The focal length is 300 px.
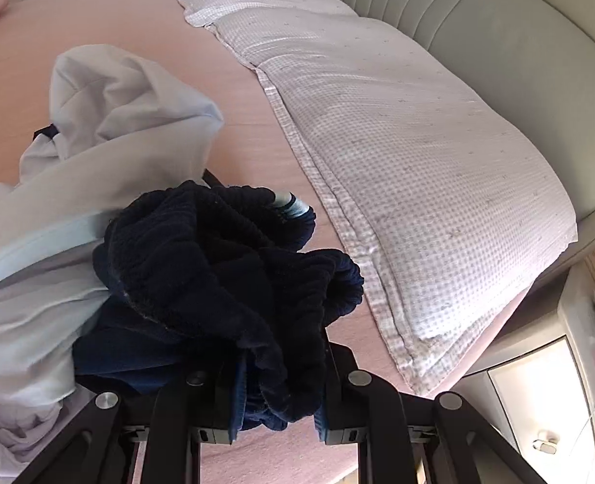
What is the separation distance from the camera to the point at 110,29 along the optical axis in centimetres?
36.3

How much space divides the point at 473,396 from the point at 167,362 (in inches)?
19.94

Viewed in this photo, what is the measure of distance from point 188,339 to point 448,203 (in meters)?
0.203

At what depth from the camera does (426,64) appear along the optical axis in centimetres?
42.5

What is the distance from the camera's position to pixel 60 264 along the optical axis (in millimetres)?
92

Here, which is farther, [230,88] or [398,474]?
[230,88]

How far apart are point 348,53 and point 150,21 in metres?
0.388

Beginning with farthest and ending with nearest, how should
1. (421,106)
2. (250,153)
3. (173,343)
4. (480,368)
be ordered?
(480,368) → (421,106) → (250,153) → (173,343)

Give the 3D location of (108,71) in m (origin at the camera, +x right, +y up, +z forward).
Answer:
(-0.103, 0.095, 0.121)

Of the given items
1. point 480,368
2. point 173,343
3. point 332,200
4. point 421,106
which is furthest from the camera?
point 480,368

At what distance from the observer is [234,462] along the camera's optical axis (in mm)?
129

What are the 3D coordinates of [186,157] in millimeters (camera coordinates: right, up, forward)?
(-49, 38, 123)

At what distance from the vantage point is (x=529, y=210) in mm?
239

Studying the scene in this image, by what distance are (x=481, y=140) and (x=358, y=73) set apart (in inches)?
7.00

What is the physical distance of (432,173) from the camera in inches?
8.89

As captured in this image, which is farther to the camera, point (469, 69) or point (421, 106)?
point (469, 69)

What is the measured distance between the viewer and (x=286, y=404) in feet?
0.245

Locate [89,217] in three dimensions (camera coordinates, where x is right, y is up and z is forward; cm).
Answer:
(-7.7, 0.9, 9.2)

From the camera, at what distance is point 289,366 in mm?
82

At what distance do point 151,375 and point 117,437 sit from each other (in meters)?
0.039

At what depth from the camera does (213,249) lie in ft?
0.316

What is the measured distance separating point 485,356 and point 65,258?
525 millimetres

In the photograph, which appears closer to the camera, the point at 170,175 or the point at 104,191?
the point at 104,191
